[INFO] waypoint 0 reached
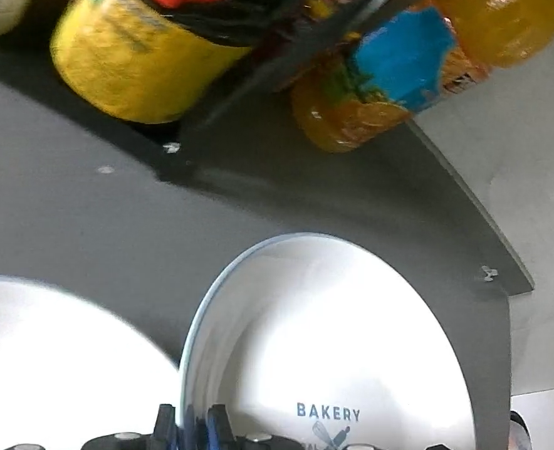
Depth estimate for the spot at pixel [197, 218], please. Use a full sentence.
From the look of it, the spot at pixel [197, 218] is 29.9cm from the camera.
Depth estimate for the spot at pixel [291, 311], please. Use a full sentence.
From the viewpoint of this photo, the spot at pixel [291, 311] is 19.6cm away.
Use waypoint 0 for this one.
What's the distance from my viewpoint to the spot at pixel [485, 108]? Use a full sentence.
Seen from the camera, the spot at pixel [485, 108] lies at a depth of 44.3cm.
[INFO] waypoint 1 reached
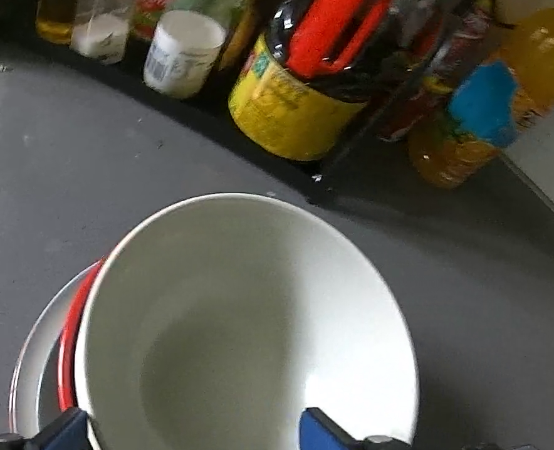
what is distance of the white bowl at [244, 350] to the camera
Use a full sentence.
The camera is separated from the white bowl at [244, 350] by 23.0cm.
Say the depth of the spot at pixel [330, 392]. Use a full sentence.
The photo places the spot at pixel [330, 392] at a depth of 22.2cm.
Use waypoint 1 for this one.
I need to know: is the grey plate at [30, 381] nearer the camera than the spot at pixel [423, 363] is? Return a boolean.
True
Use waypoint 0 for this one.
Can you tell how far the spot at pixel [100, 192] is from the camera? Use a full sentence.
In camera coordinates, the spot at pixel [100, 192] has a depth of 25.7cm.
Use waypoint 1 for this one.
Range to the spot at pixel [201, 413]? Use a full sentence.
Seen from the camera, the spot at pixel [201, 413] lies at a depth of 21.0cm.
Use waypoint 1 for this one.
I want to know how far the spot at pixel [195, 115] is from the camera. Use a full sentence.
Looking through the camera, the spot at pixel [195, 115] is about 37.6cm away.
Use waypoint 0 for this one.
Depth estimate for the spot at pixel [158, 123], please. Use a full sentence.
The distance from the camera to the spot at pixel [158, 123] is 26.6cm.
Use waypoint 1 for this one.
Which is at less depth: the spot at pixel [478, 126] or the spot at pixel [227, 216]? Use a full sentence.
Checking the spot at pixel [478, 126] against the spot at pixel [227, 216], the one with less depth is the spot at pixel [227, 216].
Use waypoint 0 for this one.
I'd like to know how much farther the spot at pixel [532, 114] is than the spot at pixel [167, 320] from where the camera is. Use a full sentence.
The depth of the spot at pixel [532, 114] exceeds that of the spot at pixel [167, 320] by 17.2cm.
